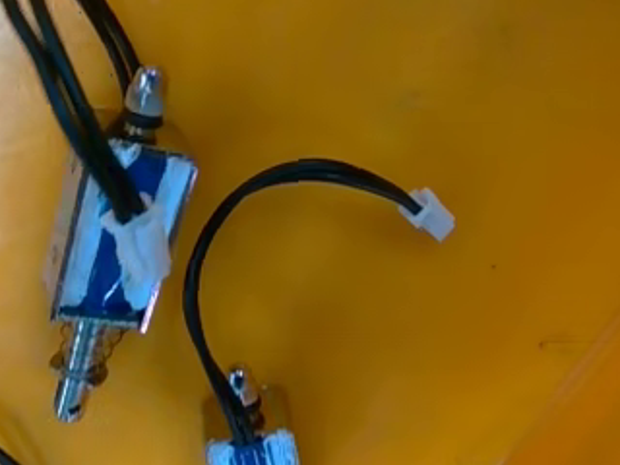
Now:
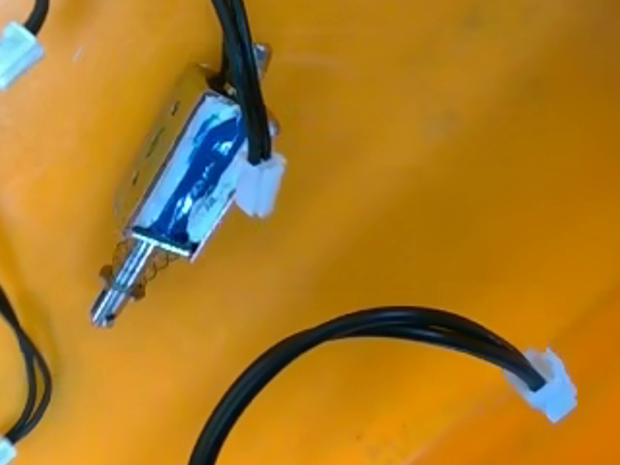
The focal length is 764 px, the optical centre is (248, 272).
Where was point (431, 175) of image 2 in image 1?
[409, 169]
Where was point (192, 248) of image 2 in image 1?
[139, 317]
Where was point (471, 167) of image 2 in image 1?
[456, 148]
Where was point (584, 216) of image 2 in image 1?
[613, 174]
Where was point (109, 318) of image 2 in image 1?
[74, 411]
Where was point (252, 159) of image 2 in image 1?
[122, 218]
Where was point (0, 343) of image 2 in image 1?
out of view
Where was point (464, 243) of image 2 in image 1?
[471, 238]
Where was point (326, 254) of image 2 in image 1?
[309, 286]
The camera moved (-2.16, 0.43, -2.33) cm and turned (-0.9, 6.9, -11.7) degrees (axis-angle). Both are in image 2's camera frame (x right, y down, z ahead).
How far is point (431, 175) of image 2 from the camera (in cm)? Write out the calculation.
Match in image 1: (409, 169)
Lens distortion: small
With the camera's turn undone = (409, 169) rotated by (0.9, -6.9, 11.7) degrees = (334, 184)
Parallax in x = 334 − 431 = -97 px
Pixels from centre = 334 − 248 = 86 px
Depth = (focal length × move right − pixels from centre × move ahead) / parallax = (764 × (-2.16) − 86 × (-2.33)) / (-97) = (-1650.24 − (-200.38)) / (-97) = -1449.86 / (-97) = 14.9 cm
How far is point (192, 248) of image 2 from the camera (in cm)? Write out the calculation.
Match in image 1: (139, 317)
Lens distortion: small
With the camera's turn undone = (139, 317) rotated by (0.9, -6.9, 11.7) degrees = (38, 273)
Parallax in x = 38 − 192 = -154 px
Pixels from centre = 38 − 248 = -210 px
Depth = (focal length × move right − pixels from centre × move ahead) / parallax = (764 × (-2.16) − (-210) × (-2.33)) / (-154) = (-1650.24 − 489.3) / (-154) = -2139.54 / (-154) = 13.9 cm
